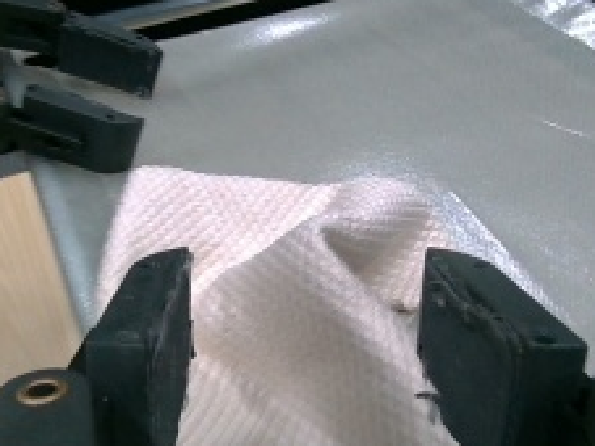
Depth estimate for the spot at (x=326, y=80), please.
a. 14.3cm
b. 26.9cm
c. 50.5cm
b.
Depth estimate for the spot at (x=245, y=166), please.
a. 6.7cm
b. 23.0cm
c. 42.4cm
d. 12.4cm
b.
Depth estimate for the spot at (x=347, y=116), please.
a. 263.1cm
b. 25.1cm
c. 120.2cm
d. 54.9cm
b.
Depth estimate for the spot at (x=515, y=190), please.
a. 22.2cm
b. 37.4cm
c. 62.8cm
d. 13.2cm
a.
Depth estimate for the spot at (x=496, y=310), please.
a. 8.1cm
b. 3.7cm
a.
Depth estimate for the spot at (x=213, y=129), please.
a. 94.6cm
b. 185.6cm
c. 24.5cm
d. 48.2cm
c.
